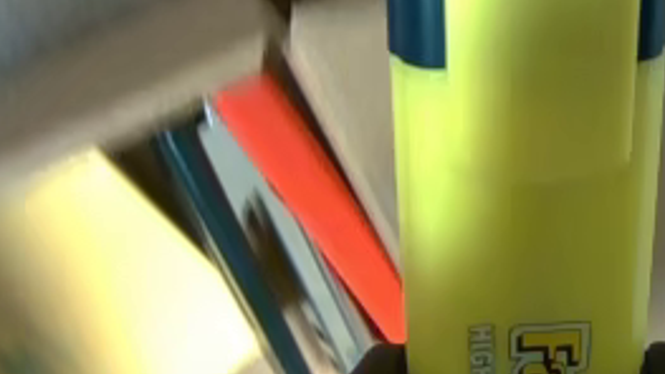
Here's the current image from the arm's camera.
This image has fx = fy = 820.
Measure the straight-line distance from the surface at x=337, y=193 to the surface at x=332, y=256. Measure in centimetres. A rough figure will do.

2 centimetres

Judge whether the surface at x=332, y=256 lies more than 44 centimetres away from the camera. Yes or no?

no

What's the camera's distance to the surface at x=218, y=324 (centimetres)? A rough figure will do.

23 centimetres

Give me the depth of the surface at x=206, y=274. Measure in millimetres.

226 millimetres

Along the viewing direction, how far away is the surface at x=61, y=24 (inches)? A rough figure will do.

8 inches

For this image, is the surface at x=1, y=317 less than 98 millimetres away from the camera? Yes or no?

no

